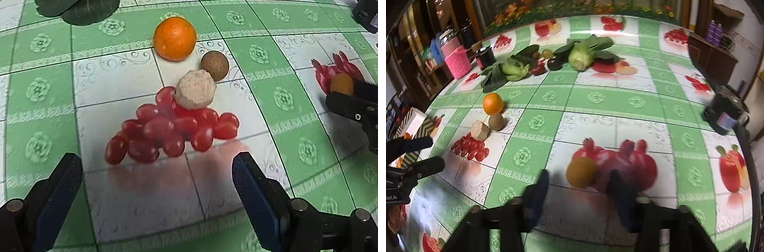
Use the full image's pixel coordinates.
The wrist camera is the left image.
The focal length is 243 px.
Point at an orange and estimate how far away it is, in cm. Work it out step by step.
Position in the image: (174, 38)
Edge pixels: (162, 58), (186, 19)
Span in pixels = sqrt((186 - 162)^2 + (58 - 19)^2) = 46 px
Real span: about 3.5 cm
Distance from the camera = focal length * real span / span in pixels = 243 * 3.5 / 46 = 18.5 cm
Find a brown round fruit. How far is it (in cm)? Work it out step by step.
Position in the image: (215, 66)
Edge pixels: (204, 55), (227, 74)
Span in pixels = sqrt((227 - 204)^2 + (74 - 55)^2) = 30 px
Real span: about 2.3 cm
Distance from the camera = focal length * real span / span in pixels = 243 * 2.3 / 30 = 18.6 cm
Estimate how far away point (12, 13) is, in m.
0.226
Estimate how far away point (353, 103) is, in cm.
14.3
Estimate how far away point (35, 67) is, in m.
0.186
